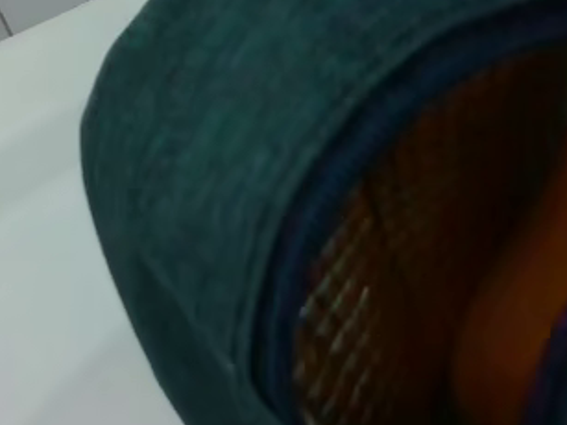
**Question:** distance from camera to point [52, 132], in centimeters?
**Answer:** 55.1 centimeters

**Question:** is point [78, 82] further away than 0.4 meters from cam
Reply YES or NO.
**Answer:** YES

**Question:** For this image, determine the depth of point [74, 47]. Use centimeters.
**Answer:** 62.5 centimeters

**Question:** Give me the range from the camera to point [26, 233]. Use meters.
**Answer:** 0.479 meters

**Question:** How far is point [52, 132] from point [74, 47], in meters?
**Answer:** 0.091 meters

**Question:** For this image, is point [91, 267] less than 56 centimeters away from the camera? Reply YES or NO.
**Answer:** YES

